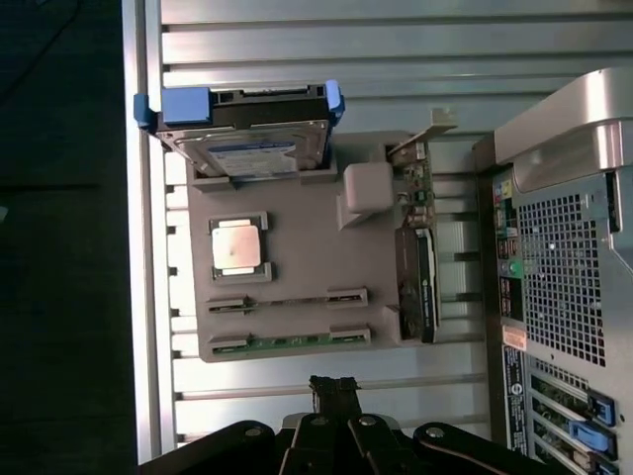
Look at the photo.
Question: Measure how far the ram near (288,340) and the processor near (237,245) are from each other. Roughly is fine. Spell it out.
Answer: four inches

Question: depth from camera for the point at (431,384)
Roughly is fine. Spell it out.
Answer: fifteen inches

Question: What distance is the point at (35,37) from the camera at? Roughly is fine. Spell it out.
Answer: forty-nine inches

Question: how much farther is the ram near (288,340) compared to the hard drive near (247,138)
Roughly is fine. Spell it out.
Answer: four inches

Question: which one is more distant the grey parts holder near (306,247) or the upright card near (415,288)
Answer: the grey parts holder

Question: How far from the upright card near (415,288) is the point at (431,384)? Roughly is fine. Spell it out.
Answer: five inches

